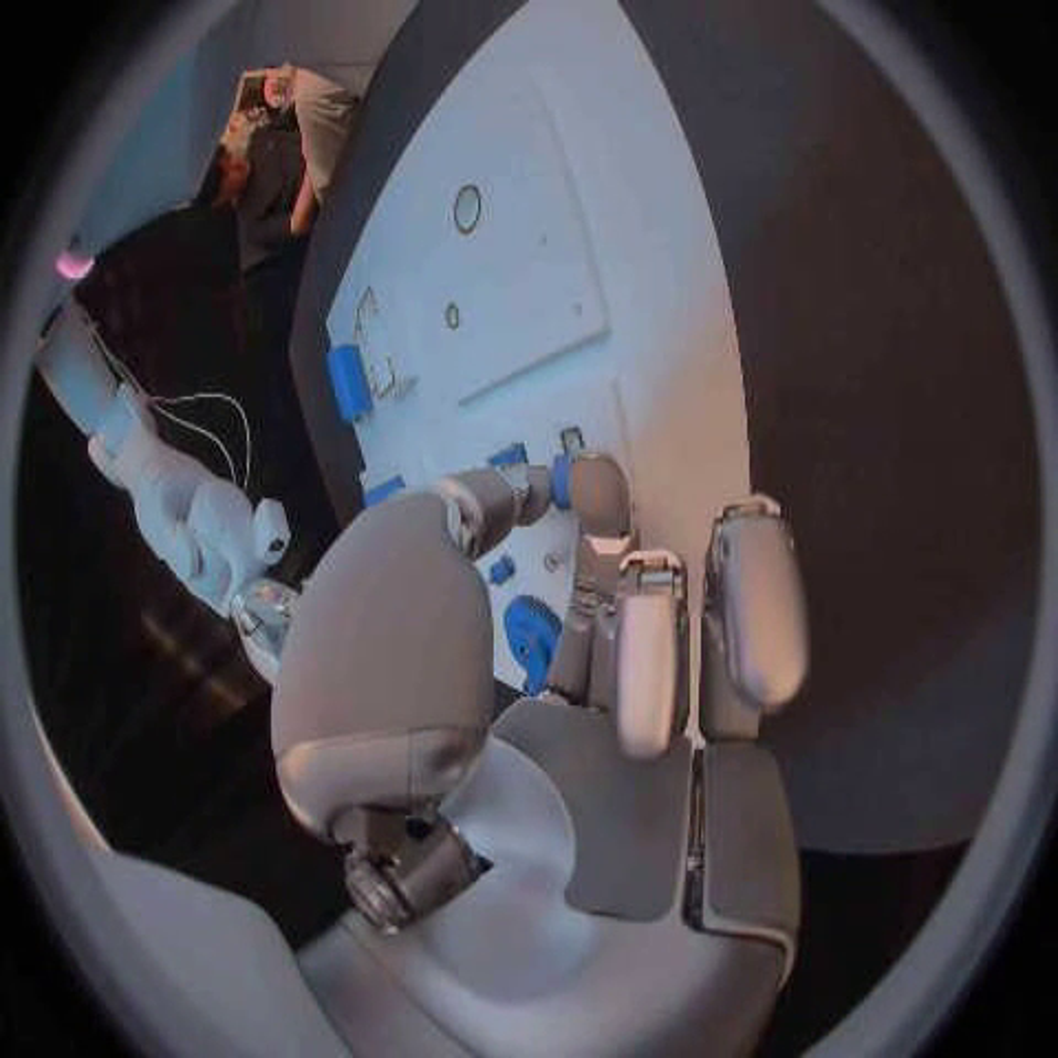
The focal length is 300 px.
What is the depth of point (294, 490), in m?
0.584
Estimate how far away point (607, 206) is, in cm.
9.1
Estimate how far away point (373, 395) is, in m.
0.262
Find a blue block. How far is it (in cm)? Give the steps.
Location: (351, 386)
Edges: (339, 347), (359, 417)
Apparent span = sqrt((359 - 339)**2 + (417 - 347)**2) = 73 px
True span ~ 6.2 cm
Distance from the camera = focal length * true span / apparent span = 300 * 6.2 / 73 = 25.5 cm
